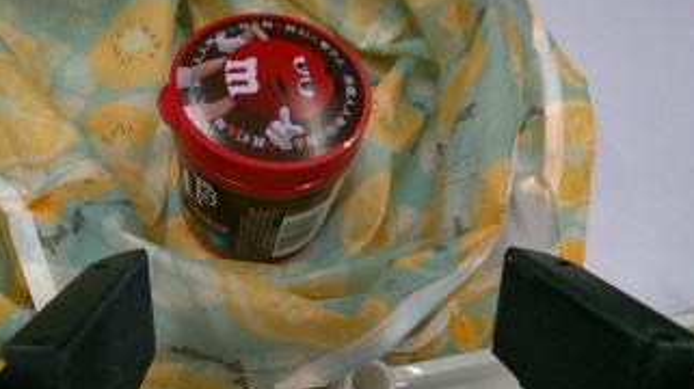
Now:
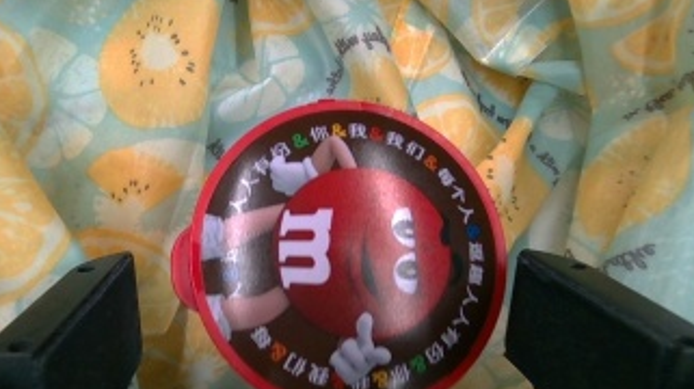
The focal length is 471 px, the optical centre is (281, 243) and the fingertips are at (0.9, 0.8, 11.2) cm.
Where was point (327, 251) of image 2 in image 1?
[256, 76]
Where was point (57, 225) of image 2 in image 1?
[70, 126]
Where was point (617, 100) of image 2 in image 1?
[451, 54]
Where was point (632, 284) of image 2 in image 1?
[468, 128]
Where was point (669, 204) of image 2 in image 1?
[478, 77]
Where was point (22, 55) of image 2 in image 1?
[35, 49]
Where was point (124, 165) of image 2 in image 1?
[112, 115]
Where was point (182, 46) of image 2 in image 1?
[151, 33]
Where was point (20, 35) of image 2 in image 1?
[34, 36]
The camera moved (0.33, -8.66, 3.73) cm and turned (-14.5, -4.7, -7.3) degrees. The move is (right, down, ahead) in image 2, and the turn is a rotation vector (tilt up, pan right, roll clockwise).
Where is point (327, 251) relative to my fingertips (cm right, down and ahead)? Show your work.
Match in image 1: (256, 76)
Lens distortion: small
Without the rotation = (256, 76) rotated by (14.5, 4.7, 7.3) degrees = (327, -74)
Parallax in y = -74 − 251 = -325 px
Pixels from centre = -74 − 243 = -317 px
Depth = (focal length × move down − pixels from centre × move ahead) / parallax = (471 × (-8.66) − (-317) × 3.73) / (-325) = (-4078.86 − (-1182.41)) / (-325) = -2896.45 / (-325) = 8.9 cm
Right of the camera = (x − centre x) × depth / focal length = (327 − 281) × 8.9 / 471 = 0.9 cm
Down from the camera = (y − centre y) × depth / focal length = (251 − 243) × 8.9 / 471 = 0.2 cm
Offset = (right, down, depth) − fingertips = (0.9, 0.2, 8.9) − (0.9, 0.8, 11.2) = (0.0, -0.6, -2.3) cm
Between the fingers? maybe
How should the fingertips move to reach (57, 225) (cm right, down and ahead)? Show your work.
Match in image 1: (70, 126)
Lens distortion: small
Without the rotation = (70, 126) rotated by (14.5, 4.7, 7.3) degrees = (120, -32)
Parallax in y = -32 − 225 = -257 px
Pixels from centre = -32 − 243 = -275 px
Depth = (focal length × move down − pixels from centre × move ahead) / parallax = (471 × (-8.66) − (-275) × 3.73) / (-257) = (-4078.86 − (-1025.75)) / (-257) = -3053.11 / (-257) = 11.9 cm
Right of the camera = (x − centre x) × depth / focal length = (57 − 281) × 11.9 / 471 = -5.7 cm
Down from the camera = (y − centre y) × depth / focal length = (225 − 243) × 11.9 / 471 = -0.5 cm
Offset = (right, down, depth) − fingertips = (-5.7, -0.5, 11.9) − (0.9, 0.8, 11.2) = (-6.6, -1.3, 0.7) cm
Between the fingers? no
